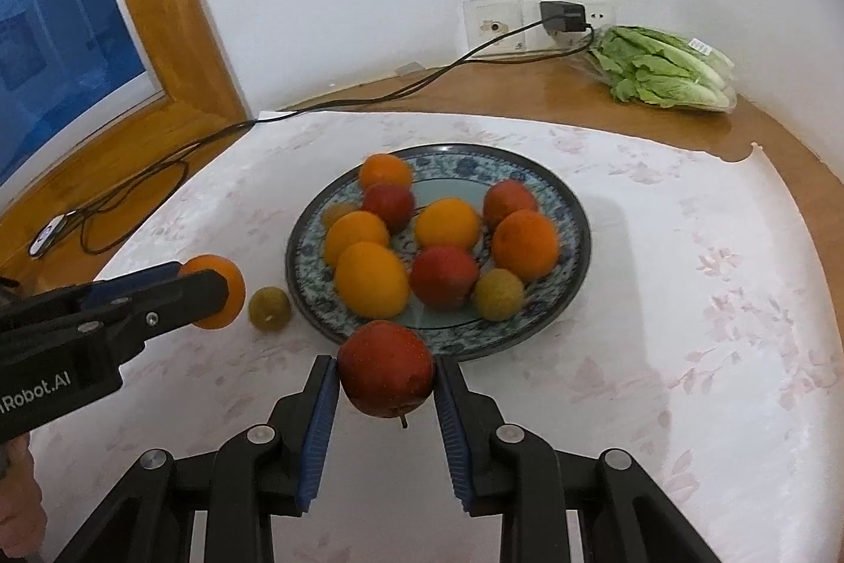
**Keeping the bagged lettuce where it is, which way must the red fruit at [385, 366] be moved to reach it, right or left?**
Right

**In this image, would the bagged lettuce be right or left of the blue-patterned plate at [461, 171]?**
Right

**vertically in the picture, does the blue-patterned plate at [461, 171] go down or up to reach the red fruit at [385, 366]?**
Down

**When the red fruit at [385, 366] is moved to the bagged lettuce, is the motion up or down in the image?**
Up

